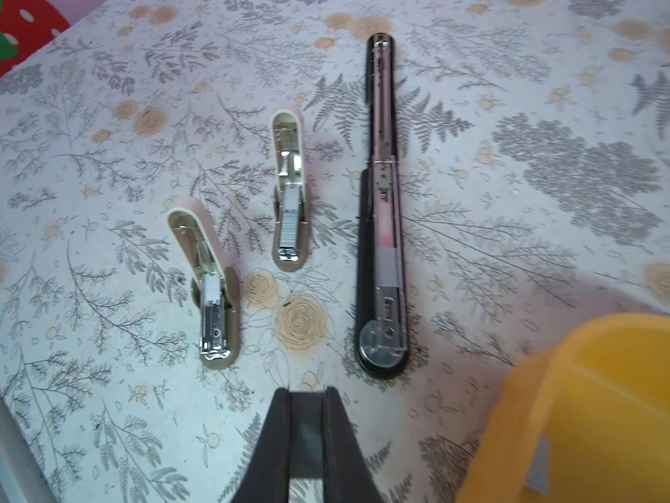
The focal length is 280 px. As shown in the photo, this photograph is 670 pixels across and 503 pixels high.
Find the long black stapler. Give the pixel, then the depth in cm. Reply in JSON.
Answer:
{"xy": [383, 209], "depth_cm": 20.2}

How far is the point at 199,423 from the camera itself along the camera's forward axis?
185mm

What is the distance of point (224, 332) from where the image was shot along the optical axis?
19.0cm

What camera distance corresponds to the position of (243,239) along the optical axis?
232mm

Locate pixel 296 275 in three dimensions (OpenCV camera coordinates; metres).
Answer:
(-0.031, 0.017, 0.220)

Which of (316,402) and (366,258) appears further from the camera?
(366,258)

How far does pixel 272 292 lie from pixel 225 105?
203 millimetres

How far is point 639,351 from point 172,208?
0.25 metres

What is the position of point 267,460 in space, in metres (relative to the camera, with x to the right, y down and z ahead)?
(-0.016, 0.045, 0.065)

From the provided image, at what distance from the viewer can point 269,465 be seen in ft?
0.21

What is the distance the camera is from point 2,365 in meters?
0.20

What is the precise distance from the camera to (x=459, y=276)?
217 millimetres

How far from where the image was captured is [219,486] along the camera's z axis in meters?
0.17

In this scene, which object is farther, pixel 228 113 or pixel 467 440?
pixel 228 113

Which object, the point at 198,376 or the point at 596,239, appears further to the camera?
the point at 596,239

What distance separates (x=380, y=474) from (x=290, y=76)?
336mm

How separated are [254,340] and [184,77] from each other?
296 mm

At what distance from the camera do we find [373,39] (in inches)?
10.70
